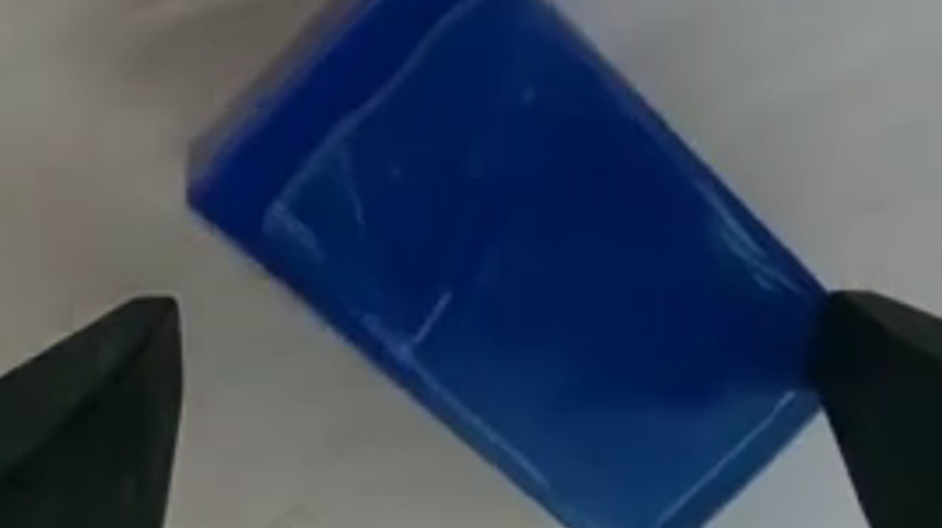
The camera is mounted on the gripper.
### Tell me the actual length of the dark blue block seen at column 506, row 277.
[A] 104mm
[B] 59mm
B

